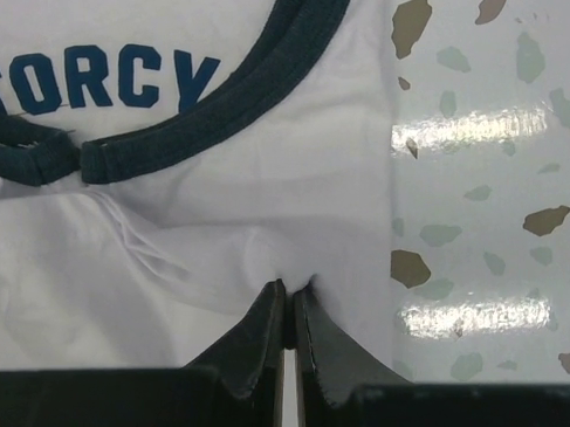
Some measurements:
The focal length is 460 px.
Checking: how far is the surface at x=134, y=143 from my camera right now (cm)?
Answer: Approx. 19.0 cm
What is the depth value of the surface at x=560, y=125 (cm)?
Answer: Approx. 18.9 cm
Judging from the image, how far is the surface at x=134, y=143 from the surface at x=560, y=125 (cm)?
Answer: Approx. 17.5 cm
Is it the case that the surface at x=345, y=356 lies farther from the camera than the surface at x=185, y=293? True or false?
Answer: False
At what distance from the camera does the surface at x=496, y=205 appear (cm)?
Answer: Approx. 19.5 cm
Is the surface at x=82, y=331 in excess of 30 cm from the lens? True or false?
Answer: False
How far off is the surface at x=222, y=112 from whoever took this picture (cm)?
Answer: Approx. 19.1 cm
